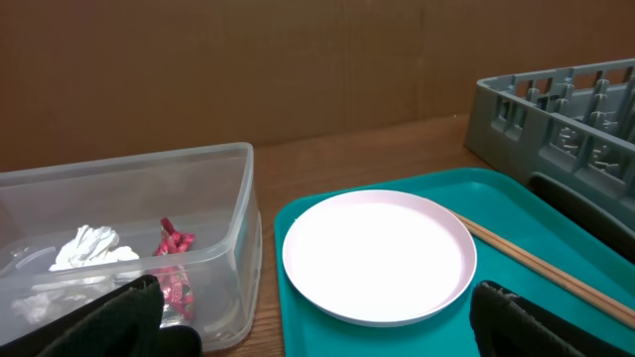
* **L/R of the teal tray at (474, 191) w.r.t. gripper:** right
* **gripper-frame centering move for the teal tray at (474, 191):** right 8.0 inches; down 4.9 inches
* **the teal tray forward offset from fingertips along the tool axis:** 11.7 inches
